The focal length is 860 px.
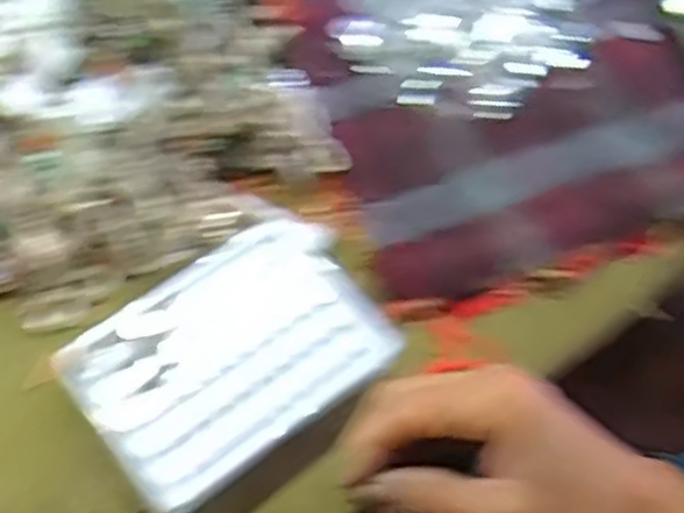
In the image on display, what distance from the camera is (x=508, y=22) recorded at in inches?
21.98

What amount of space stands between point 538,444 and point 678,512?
0.068m

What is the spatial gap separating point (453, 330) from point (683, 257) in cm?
13.5

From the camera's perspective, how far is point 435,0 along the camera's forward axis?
21.81 inches

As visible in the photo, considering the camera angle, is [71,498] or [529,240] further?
[529,240]

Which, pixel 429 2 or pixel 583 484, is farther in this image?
pixel 429 2

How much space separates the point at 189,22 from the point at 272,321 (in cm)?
18.3

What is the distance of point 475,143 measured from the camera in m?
0.500

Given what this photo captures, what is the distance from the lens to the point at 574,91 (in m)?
0.524

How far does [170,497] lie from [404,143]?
0.781 feet

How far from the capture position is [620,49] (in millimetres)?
549

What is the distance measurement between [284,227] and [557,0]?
0.260 metres

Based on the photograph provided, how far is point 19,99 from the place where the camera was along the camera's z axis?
0.449 meters

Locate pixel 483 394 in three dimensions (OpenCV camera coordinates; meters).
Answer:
(0.055, 0.054, 0.350)

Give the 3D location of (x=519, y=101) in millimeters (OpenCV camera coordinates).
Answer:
(105, -93, 525)

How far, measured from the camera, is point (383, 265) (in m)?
0.462

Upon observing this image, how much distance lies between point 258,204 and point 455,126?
0.421ft

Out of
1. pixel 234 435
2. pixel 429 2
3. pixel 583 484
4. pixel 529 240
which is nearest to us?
pixel 583 484

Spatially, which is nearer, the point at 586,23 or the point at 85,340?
the point at 85,340

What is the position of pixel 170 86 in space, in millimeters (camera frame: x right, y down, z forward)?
(-98, -96, 474)

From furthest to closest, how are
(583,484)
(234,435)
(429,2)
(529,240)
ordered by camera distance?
(429,2)
(529,240)
(234,435)
(583,484)

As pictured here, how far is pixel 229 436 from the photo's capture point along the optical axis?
0.387 meters

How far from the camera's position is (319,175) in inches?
19.05
